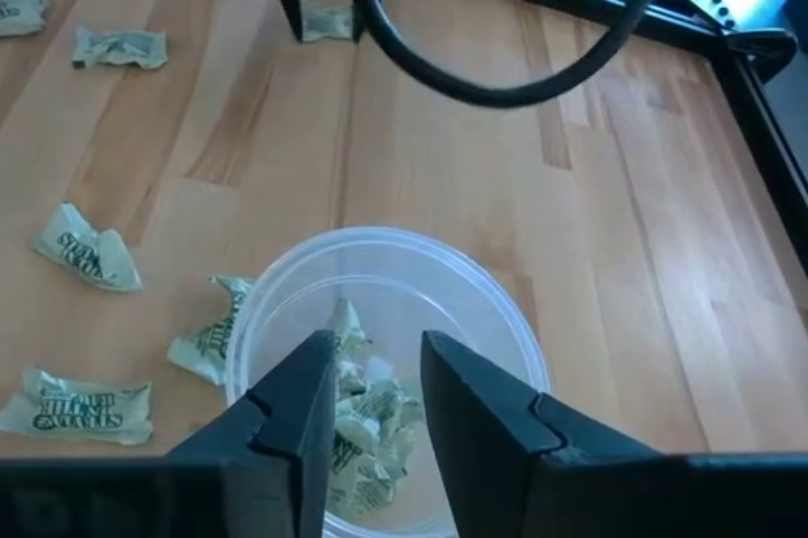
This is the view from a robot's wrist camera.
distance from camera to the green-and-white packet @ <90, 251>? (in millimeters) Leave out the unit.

233

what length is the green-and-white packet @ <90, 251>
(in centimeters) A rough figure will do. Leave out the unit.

5

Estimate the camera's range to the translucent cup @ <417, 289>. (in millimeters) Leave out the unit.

200

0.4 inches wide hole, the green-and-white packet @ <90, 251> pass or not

no

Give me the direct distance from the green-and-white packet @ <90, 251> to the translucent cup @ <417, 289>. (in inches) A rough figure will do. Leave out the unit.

6

